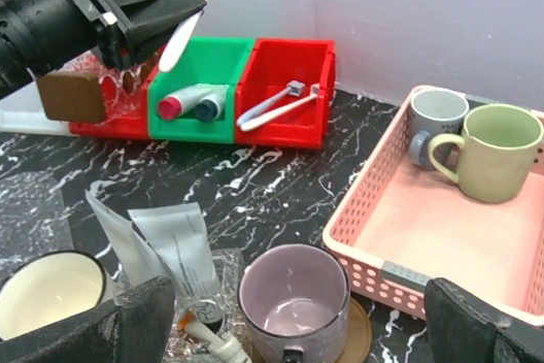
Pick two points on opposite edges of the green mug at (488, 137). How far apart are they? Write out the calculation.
Actual size: about 11.4 cm
Edge pixels: (462, 191), (505, 105)
Apparent size = sqrt((505 - 462)^2 + (191 - 105)^2) = 96 px
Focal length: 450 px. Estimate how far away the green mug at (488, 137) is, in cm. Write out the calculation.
Distance from the camera = focal length * actual size / apparent size = 450 * 11.4 / 96 = 53.4 cm
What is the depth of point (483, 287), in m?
0.474
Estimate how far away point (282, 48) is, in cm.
67.1
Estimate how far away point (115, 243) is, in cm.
32.4
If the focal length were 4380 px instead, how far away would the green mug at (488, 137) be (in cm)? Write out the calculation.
Distance from the camera = focal length * actual size / apparent size = 4380 * 11.4 / 96 = 520.1 cm
